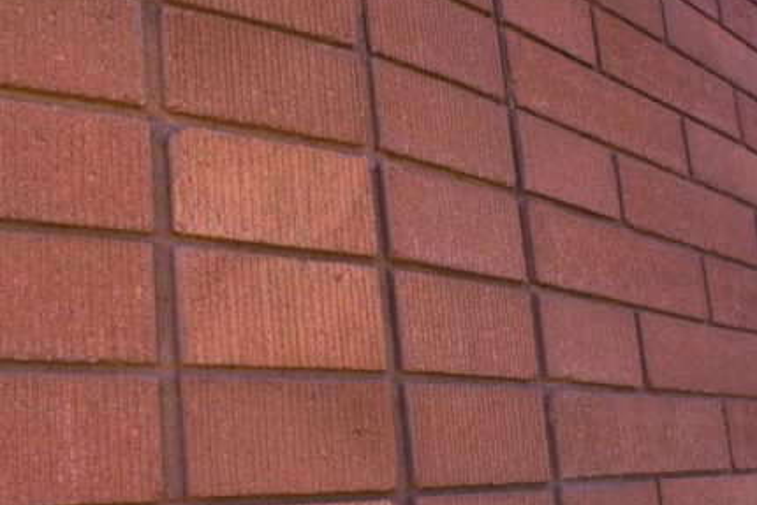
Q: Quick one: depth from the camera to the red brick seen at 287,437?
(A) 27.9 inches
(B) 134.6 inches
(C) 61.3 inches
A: A
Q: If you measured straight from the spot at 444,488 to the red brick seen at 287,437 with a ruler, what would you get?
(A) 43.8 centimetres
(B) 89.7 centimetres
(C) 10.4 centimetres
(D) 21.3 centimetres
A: C
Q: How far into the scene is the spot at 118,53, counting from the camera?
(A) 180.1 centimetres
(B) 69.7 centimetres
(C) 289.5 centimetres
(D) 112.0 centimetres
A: B
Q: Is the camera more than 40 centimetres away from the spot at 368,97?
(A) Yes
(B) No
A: A
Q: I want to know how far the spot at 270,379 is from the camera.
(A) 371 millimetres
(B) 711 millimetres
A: B
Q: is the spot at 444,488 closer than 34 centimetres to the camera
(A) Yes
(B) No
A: B
